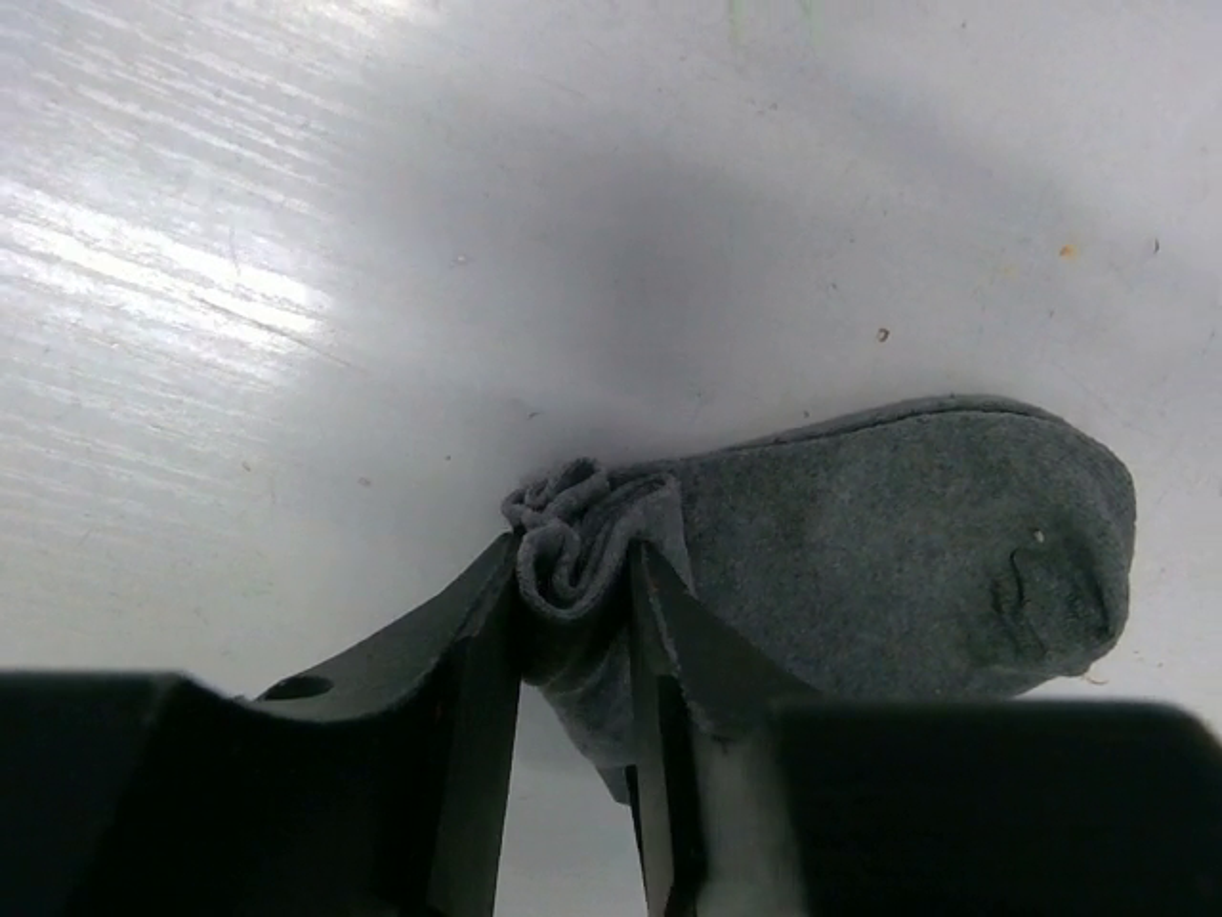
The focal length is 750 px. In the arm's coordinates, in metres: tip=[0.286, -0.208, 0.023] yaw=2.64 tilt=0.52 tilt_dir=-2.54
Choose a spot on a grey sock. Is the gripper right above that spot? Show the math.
Grey sock: pixel (919, 549)
Spot straight below the gripper: (578, 552)
Gap right in the picture ≈ 0.082 m
Gap up in the picture ≈ -0.013 m
Picture right, in the arm's axes = (cos(yaw), sin(yaw)) = (cos(2.64), sin(2.64)) = (-0.877, 0.481)
Picture up, in the arm's axes = (-sin(yaw), cos(yaw)) = (-0.481, -0.877)
Move = gap right × picture right + gap up × picture up = 0.082 × (-0.877, 0.481) + (-0.013) × (-0.481, -0.877) = (-0.066, 0.051) m
New position = tip + move = (0.286, -0.208) + (-0.066, 0.051) = (0.220, -0.157) m
Length of the move = √((-0.066)² + 0.051²) = 0.083 m
Lined up (within 0.02 m)? 0.083 ≥ 0.02, so no
